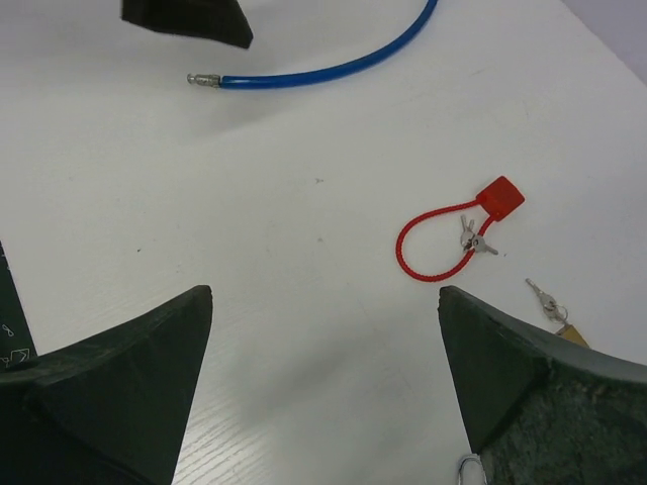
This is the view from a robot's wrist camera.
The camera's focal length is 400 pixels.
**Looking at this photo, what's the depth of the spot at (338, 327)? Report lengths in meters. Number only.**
0.327

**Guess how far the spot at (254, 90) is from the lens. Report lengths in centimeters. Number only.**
40.9

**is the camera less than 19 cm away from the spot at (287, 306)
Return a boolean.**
False

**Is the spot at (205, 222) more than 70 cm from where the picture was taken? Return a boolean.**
False

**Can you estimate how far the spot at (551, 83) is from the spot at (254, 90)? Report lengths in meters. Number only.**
0.346

